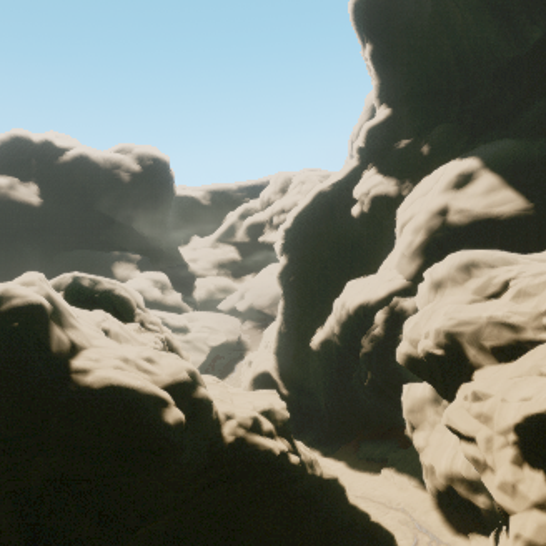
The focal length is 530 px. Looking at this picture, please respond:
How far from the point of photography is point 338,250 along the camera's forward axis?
4234cm

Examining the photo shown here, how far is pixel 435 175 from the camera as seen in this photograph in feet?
111

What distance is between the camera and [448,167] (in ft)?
109

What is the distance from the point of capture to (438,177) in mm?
33424

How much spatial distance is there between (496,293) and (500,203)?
35.0 ft

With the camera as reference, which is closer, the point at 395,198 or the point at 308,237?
the point at 395,198

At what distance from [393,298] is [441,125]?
14.5 meters

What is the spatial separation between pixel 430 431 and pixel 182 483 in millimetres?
14748

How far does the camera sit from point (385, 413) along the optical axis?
35.8 meters

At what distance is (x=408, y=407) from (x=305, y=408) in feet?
53.4

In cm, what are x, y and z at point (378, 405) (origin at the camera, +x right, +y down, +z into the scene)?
(711, 902, 3528)

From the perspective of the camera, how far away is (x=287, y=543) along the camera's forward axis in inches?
646

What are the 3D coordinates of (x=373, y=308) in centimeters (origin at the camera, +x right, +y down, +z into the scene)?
(619, 233, 3259)

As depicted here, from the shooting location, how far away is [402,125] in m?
42.3

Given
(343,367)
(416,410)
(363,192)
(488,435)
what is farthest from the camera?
(363,192)

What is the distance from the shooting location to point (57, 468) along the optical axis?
37.5 ft

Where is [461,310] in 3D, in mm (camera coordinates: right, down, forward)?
(6835, 1431, 19216)

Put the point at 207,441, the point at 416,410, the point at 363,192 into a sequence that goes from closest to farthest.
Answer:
1. the point at 207,441
2. the point at 416,410
3. the point at 363,192

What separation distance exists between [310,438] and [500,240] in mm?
20006

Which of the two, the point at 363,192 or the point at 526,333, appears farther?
the point at 363,192

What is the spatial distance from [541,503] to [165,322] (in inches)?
2153

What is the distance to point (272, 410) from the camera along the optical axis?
1725 centimetres

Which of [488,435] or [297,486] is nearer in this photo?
[488,435]
